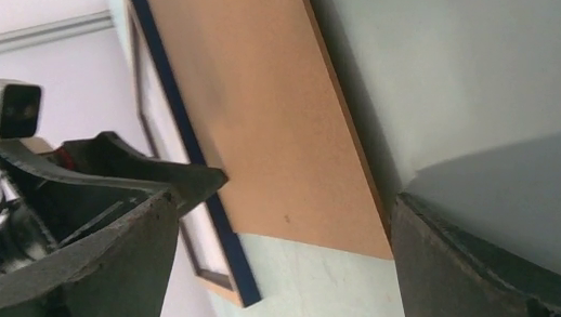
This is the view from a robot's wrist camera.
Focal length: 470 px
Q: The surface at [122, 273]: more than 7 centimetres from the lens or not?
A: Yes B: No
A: A
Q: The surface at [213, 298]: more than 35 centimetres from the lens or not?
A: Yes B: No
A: A
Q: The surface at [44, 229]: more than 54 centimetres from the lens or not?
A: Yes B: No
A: B
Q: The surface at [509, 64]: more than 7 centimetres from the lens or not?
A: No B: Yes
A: B
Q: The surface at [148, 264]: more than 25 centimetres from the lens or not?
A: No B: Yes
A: A
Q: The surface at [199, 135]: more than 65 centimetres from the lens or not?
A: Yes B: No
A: B
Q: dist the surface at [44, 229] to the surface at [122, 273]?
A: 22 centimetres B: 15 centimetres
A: A
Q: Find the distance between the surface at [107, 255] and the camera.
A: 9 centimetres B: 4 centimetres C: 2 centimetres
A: A
